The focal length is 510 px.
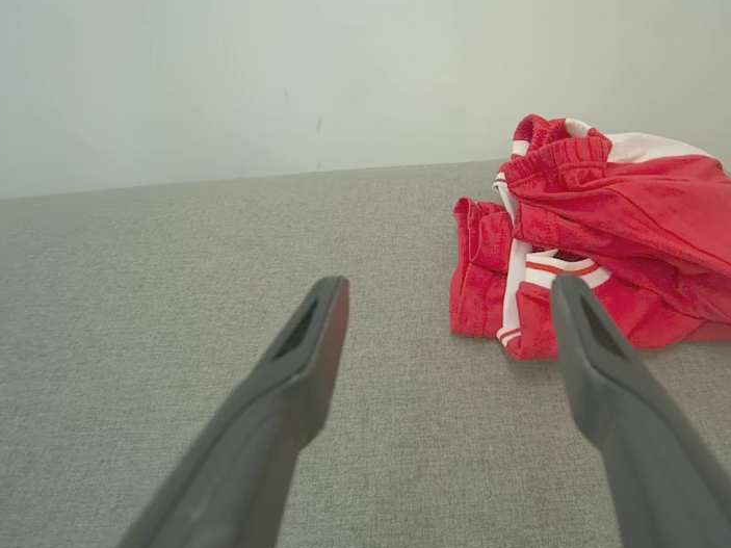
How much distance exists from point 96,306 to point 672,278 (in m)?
0.34

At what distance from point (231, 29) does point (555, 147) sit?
18.08 inches

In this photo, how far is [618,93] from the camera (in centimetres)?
56.7

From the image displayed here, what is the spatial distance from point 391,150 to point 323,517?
1.620ft

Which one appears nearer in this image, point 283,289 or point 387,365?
point 387,365

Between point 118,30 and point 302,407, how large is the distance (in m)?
0.65

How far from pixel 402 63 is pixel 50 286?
1.332 ft

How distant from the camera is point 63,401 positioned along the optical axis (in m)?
0.30

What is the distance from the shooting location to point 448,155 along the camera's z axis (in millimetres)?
641

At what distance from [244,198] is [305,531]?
12.03 inches

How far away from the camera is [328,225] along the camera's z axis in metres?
0.40

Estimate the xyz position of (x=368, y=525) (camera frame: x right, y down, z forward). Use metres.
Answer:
(0.002, 0.104, 0.222)

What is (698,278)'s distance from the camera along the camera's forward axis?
23.8 cm

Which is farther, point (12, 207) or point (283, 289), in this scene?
point (12, 207)

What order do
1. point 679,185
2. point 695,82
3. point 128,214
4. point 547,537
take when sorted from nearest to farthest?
point 547,537
point 679,185
point 128,214
point 695,82

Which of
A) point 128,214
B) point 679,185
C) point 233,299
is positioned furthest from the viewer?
point 128,214

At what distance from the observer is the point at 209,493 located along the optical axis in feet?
0.23

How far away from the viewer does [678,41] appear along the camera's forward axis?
1.715 feet

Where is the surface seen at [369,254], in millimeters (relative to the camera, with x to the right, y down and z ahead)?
(2, -14, 355)

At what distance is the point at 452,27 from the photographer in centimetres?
55.0

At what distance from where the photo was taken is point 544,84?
1.878ft

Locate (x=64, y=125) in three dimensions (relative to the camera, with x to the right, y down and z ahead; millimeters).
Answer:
(-364, -184, 679)

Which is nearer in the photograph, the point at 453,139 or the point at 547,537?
the point at 547,537
